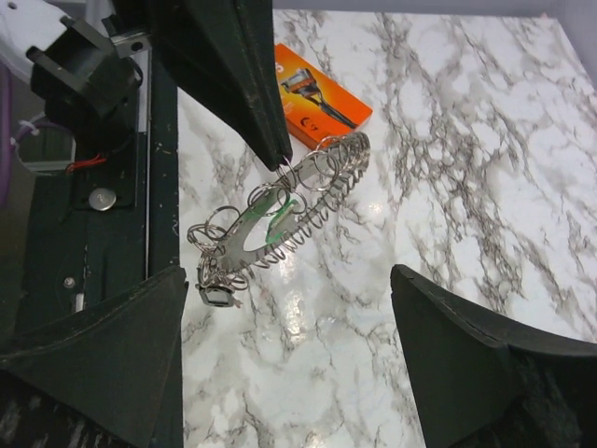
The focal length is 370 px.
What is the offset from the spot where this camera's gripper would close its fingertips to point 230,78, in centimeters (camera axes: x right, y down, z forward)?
(-2.4, -8.3, 0.9)

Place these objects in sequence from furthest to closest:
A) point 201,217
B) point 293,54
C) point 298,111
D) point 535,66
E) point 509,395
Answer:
1. point 535,66
2. point 293,54
3. point 298,111
4. point 201,217
5. point 509,395

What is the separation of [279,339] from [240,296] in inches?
2.54

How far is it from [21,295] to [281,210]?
1.120ft

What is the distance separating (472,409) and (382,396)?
0.350 metres

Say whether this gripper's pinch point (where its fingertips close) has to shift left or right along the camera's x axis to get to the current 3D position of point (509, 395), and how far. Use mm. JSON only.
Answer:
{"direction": "right", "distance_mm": 43}

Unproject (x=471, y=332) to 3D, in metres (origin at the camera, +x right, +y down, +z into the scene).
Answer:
(0.037, 0.023, 0.079)

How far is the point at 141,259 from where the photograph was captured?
0.415 meters

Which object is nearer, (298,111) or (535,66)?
(298,111)

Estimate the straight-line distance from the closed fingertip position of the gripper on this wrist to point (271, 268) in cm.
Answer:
28.5

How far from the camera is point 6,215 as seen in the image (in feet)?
1.349

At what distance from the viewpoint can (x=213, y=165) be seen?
1.552 ft

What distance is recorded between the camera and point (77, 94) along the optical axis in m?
0.336

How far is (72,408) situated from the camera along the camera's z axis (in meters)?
0.075

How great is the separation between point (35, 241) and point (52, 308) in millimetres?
81

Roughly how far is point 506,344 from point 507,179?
54.0 cm

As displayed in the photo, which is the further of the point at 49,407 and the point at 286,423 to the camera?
the point at 286,423

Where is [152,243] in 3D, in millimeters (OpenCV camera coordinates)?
(-174, 20, 427)

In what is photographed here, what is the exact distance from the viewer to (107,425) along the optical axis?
0.088 m

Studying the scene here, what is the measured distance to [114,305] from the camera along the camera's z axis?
0.332 feet

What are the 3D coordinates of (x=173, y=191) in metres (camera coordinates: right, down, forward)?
(-0.160, -0.043, 0.458)

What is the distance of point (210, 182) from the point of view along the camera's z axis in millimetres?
463

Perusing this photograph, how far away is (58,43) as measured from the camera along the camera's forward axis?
330mm

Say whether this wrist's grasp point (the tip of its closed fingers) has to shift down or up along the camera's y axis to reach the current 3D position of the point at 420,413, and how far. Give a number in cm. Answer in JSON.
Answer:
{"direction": "down", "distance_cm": 3.9}

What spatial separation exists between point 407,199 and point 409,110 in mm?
154

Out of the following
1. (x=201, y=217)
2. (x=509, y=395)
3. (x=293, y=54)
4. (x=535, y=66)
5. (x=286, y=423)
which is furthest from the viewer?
(x=535, y=66)

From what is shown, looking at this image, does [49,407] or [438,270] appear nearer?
[49,407]
